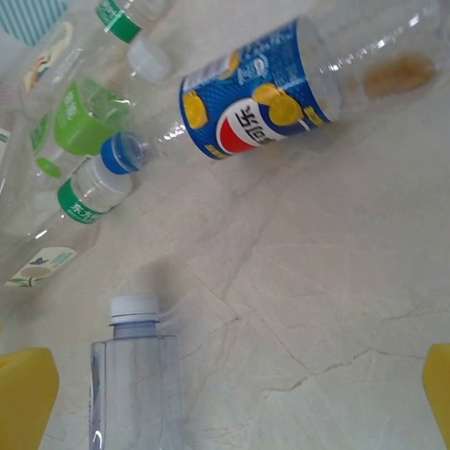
For it to be horizontally centred in the picture, the purple-tinted bottle at 129,375 would have to travel to the right.
The purple-tinted bottle at 129,375, as compared with the blue-labelled bottle at 265,94, is found further to the left in the image.
Looking at the image, the blue-labelled bottle at 265,94 is positioned relative to the purple-tinted bottle at 129,375 in this vertical direction: up.
